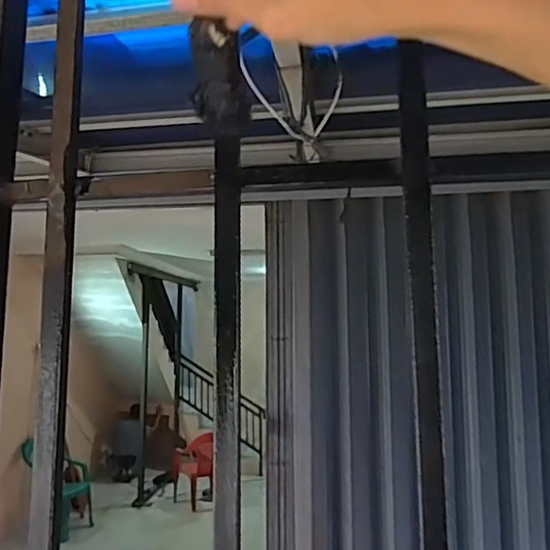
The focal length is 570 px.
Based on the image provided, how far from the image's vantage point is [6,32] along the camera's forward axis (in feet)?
1.259

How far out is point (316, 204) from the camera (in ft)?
5.845

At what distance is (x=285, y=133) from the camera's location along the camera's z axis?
2.832 feet

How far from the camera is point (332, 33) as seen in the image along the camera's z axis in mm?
226

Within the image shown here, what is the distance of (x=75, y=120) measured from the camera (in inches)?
14.66
